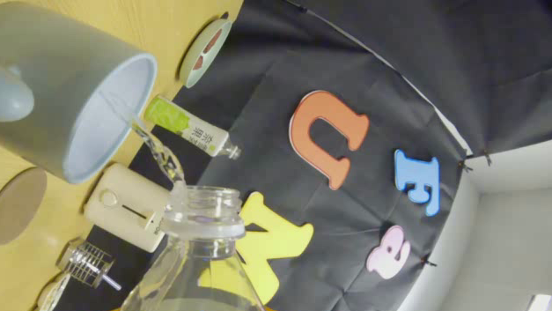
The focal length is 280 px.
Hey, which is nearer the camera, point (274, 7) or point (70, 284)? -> Point (70, 284)
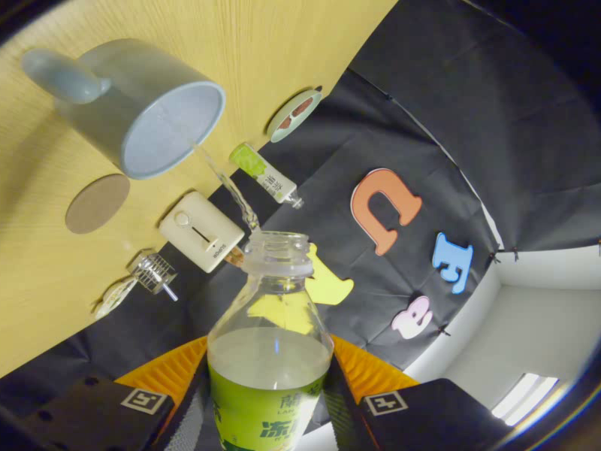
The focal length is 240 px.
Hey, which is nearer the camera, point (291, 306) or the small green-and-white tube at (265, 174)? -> Point (291, 306)
